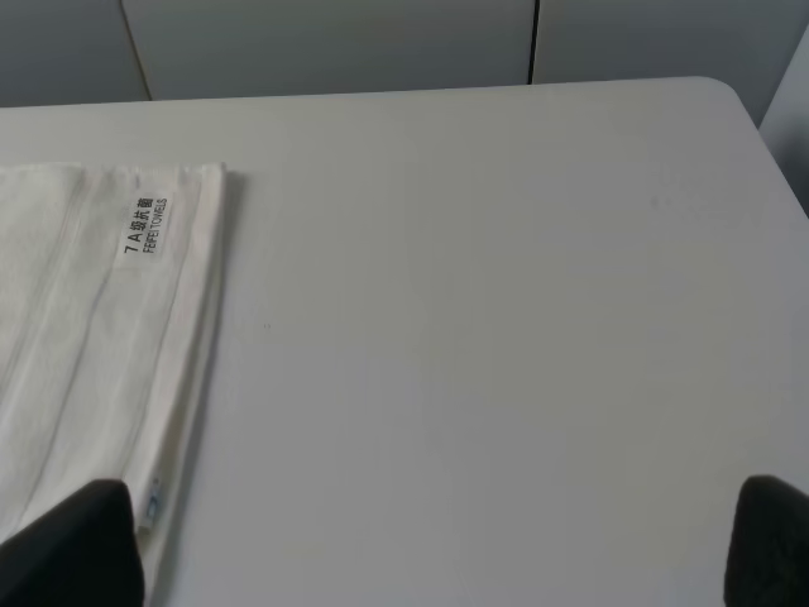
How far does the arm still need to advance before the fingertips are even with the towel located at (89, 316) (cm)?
approx. 34.5 centimetres

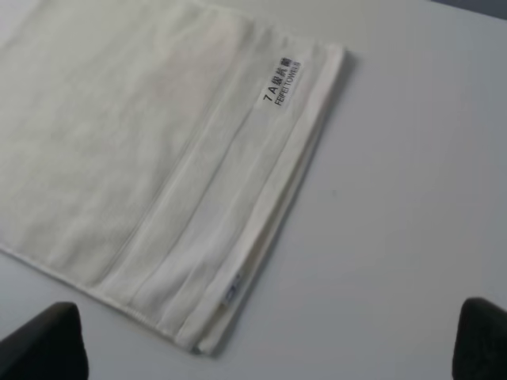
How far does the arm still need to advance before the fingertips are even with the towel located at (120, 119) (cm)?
approx. 37.7 centimetres

